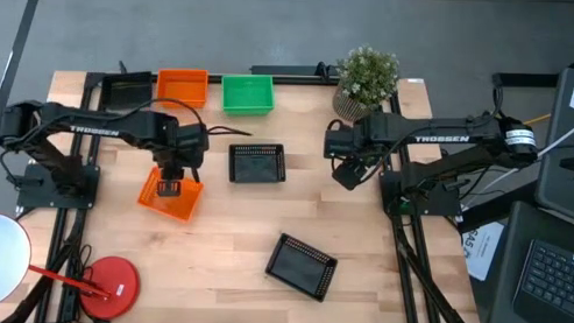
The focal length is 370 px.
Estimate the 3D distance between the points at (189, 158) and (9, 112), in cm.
37.6
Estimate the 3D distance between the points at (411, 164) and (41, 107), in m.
0.835
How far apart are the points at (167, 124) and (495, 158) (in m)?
0.644
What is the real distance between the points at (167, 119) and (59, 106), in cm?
21.6
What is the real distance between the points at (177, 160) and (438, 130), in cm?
54.5
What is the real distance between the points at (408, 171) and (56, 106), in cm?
80.7
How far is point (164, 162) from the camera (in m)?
0.866
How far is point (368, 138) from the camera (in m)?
0.725
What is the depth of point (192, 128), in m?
0.796
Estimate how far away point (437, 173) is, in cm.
84.8
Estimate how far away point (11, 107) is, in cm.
68.8
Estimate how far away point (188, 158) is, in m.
0.877
